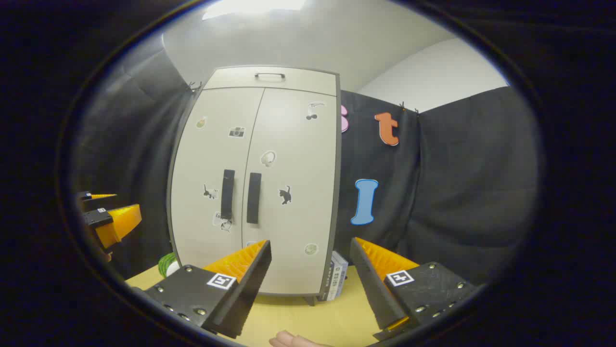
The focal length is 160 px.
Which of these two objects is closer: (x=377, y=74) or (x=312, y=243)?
(x=312, y=243)

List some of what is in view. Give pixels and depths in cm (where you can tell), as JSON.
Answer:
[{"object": "small white box", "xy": [337, 275]}, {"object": "cabinet", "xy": [269, 193], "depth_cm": 44.2}]

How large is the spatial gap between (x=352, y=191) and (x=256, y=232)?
2.139 ft

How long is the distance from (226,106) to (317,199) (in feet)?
1.604

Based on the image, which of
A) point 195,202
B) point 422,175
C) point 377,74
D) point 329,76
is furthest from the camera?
point 377,74

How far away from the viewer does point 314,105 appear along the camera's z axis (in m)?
0.478

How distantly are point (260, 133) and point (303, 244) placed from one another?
419mm

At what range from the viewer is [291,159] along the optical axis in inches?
17.89

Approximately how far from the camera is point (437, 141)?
741mm

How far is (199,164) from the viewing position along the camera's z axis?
1.366 feet

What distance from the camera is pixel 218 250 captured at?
427 millimetres

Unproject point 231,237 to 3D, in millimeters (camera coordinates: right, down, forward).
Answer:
(-267, 236, 446)

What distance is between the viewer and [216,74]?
420 millimetres

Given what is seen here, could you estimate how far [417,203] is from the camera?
821 mm

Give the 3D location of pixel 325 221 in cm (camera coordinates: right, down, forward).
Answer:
(5.0, 15.3, 45.0)

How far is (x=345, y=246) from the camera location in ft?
3.075

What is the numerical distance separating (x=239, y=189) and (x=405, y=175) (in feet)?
3.206

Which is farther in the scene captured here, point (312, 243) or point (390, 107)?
point (390, 107)
